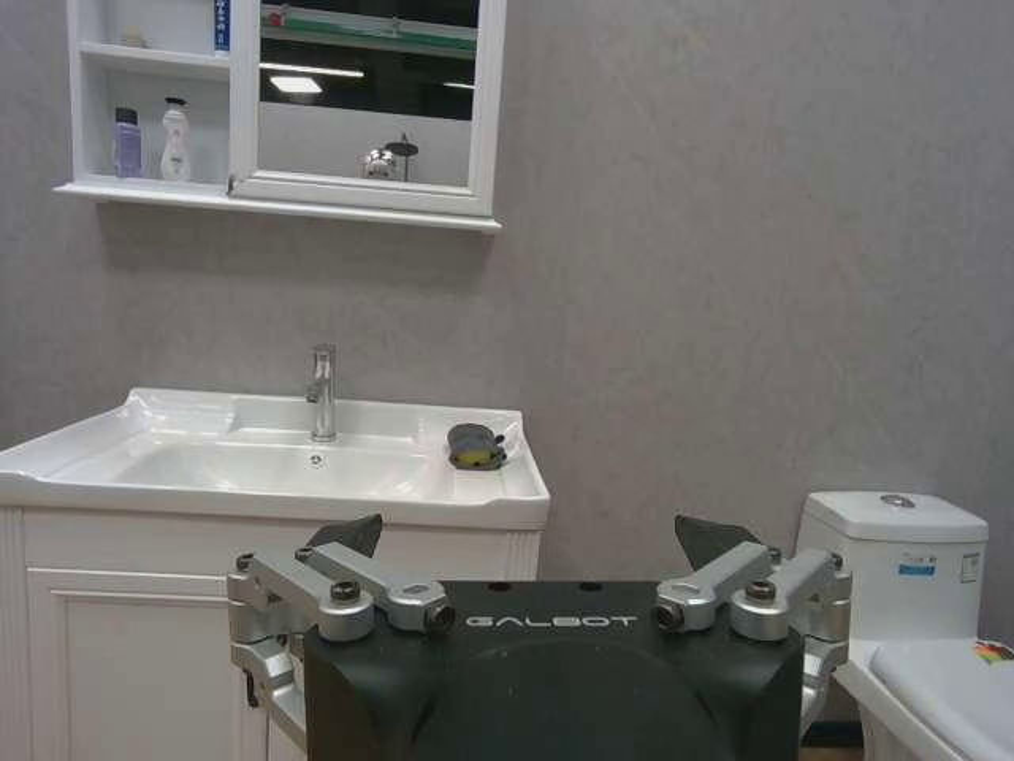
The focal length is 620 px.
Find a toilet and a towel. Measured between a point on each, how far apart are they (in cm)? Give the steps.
Toilet: at (888, 547), depth ≈ 127.1 cm
Towel: at (472, 446), depth ≈ 114.4 cm
Difference across the image ≈ 88.2 cm
Depth difference = 127.1 - 114.4 = 12.7 cm
Distance = √(difference across the image² + depth difference²) = √(88.2² + 12.7²) = 89.1 cm
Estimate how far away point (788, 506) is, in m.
1.432
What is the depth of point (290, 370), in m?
1.284
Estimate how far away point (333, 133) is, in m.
1.142
